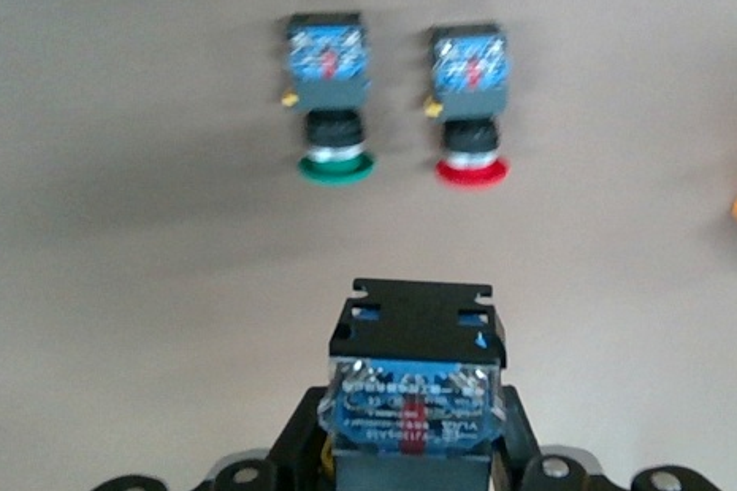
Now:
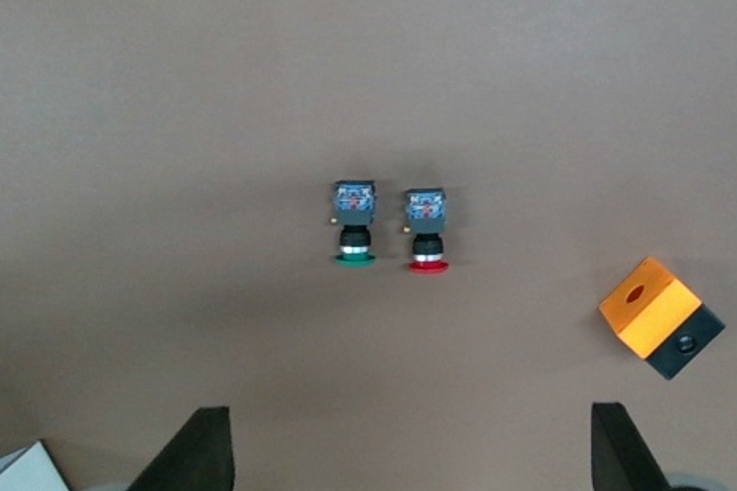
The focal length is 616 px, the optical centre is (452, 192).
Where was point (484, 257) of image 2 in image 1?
[561, 141]
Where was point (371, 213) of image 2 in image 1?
[363, 82]
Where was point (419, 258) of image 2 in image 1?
[457, 159]
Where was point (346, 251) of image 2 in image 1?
[318, 156]
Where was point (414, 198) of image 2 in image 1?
[449, 52]
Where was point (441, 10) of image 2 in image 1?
out of view
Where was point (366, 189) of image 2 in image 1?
[351, 36]
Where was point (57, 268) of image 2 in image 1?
out of view
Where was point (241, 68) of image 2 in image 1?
out of view
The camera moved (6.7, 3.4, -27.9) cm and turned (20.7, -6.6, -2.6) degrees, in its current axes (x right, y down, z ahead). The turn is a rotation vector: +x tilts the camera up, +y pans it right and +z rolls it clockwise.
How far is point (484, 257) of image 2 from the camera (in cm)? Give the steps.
Match in image 1: (561, 141)
Lens distortion: small
Corrected for the turn = (561, 141) rotated by (-20.7, 6.6, 2.6) degrees = (640, 377)
Disparity in x = 640 - 484 = 156 px
Pixels from centre = 640 - 452 = 188 px
Depth = (focal length × move right - pixels from centre × move ahead) / disparity = (616 × 6.7 - 188 × (-27.9)) / 156 = (4127.2 - (-5245.2)) / 156 = 9372.4 / 156 = 60.1 cm
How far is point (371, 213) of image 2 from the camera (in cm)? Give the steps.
Match in image 1: (363, 82)
Lens distortion: small
Corrected for the turn = (363, 82) rotated by (-20.7, 6.6, 2.6) degrees = (435, 305)
Disparity in y = 305 - 213 = 92 px
Pixels from centre = 305 - 192 = 113 px
Depth = (focal length × move down - pixels from centre × move ahead) / disparity = (616 × 3.4 - 113 × (-27.9)) / 92 = (2094.4 - (-3152.7)) / 92 = 5247.1 / 92 = 57.0 cm
